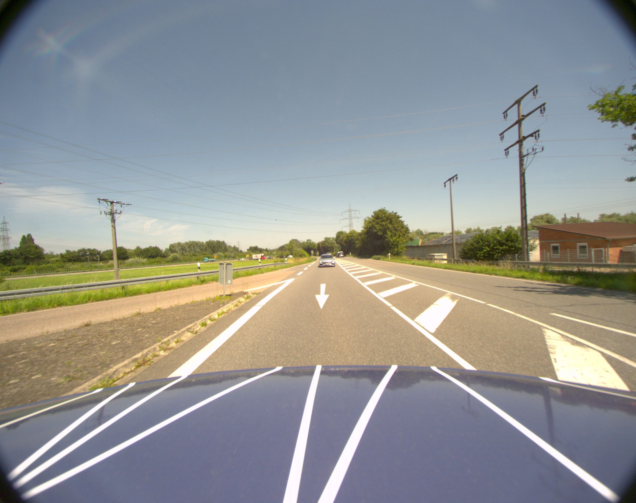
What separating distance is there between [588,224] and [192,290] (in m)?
46.7

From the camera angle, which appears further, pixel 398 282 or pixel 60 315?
pixel 398 282

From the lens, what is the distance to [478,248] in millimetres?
25548

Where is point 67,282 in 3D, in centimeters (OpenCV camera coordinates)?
(-4764, 545, 4222)

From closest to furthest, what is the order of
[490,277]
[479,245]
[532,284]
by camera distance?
[532,284] < [490,277] < [479,245]

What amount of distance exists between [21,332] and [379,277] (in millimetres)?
14403

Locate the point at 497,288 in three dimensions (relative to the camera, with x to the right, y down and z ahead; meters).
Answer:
(7.06, 1.35, 8.86)

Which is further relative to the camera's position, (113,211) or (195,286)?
(113,211)

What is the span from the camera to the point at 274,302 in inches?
308

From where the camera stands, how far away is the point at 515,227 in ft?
74.3

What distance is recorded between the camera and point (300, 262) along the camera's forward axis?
3566 cm

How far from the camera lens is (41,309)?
8217 mm

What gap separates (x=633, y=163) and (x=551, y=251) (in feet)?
89.7

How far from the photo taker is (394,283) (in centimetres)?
1137

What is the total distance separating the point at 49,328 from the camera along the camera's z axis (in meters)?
6.02

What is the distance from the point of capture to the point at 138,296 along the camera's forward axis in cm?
1059

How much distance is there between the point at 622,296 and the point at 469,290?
12.7 ft

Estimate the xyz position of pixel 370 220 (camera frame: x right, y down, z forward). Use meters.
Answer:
(9.80, -6.45, 43.11)

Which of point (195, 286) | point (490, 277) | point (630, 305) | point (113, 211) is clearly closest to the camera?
point (630, 305)

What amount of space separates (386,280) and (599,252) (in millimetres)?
29002

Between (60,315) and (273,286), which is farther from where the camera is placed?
(273,286)

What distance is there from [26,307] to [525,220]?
33.3m

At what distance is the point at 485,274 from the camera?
509 inches
